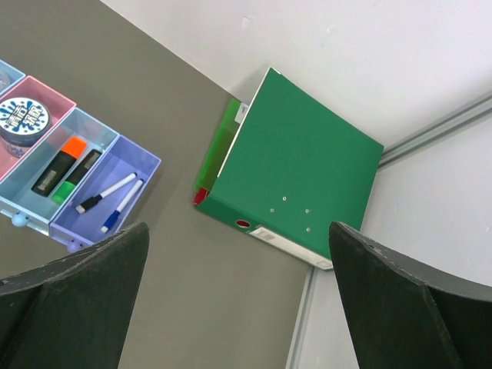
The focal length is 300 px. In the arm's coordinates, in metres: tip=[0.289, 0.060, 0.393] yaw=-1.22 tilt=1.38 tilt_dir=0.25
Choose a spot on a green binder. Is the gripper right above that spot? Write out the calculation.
Green binder: pixel (294, 172)
Going straight down, the gripper lands at: (117, 304)
Error right in the image ≈ 0.256 m
Error up in the image ≈ 0.236 m
Image right, in the arm's axes = (cos(yaw), sin(yaw)) = (cos(-1.22), sin(-1.22)) = (0.344, -0.939)
Image up, in the arm's axes = (-sin(yaw), cos(yaw)) = (0.939, 0.344)
Move = error right × image right + error up × image up = 0.256 × (0.344, -0.939) + 0.236 × (0.939, 0.344) = (0.310, -0.159) m
New position = tip + move = (0.289, 0.060) + (0.310, -0.159) = (0.599, -0.099) m
Distance to move = √(0.310² + (-0.159)²) = 0.348 m
Lined up (within 0.02 m)? 0.348 ≥ 0.02, so no
